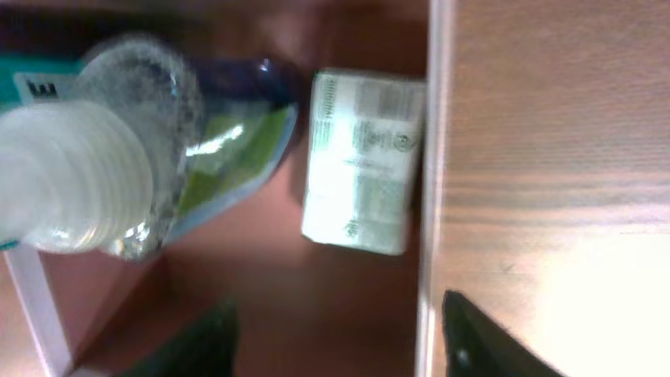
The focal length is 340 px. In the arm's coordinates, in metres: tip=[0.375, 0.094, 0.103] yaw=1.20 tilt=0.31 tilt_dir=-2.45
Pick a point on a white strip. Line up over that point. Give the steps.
White strip: pixel (24, 262)
Spot straight below the gripper: (377, 214)
Gap right in the image ≈ -0.166 m
Gap up in the image ≈ -0.024 m
Image right, in the arm's axes = (cos(yaw), sin(yaw)) = (cos(1.20), sin(1.20)) = (0.362, 0.932)
Image up, in the arm's axes = (-sin(yaw), cos(yaw)) = (-0.932, 0.362)
Move = gap right * image right + gap up * image up = -0.166 * (0.362, 0.932) + (-0.024) * (-0.932, 0.362) = (-0.038, -0.163) m
New position = tip + move = (0.375, 0.094) + (-0.038, -0.163) = (0.337, -0.069) m
Length of the move = sqrt((-0.038)^2 + (-0.163)^2) = 0.167 m
Lined up before moving (within 0.02 m)? 0.167 >= 0.02, so no
